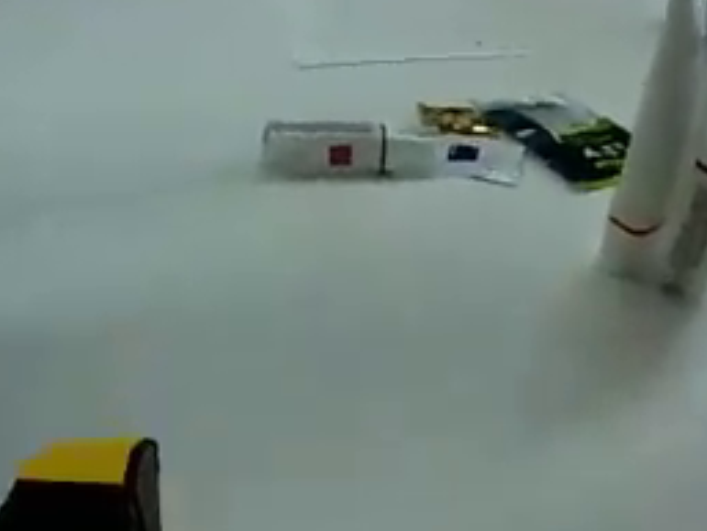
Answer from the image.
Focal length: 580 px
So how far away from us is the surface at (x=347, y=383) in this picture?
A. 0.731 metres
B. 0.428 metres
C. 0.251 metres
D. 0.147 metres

C.

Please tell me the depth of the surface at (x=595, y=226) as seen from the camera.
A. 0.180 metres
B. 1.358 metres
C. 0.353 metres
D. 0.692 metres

C.

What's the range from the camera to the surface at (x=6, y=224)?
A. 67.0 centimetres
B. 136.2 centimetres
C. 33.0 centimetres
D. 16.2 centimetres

C.

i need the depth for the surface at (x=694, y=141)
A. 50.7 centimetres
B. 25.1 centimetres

B.

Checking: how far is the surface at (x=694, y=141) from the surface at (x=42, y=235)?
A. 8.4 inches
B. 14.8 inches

B.

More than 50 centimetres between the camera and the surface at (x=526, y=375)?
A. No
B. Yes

A.

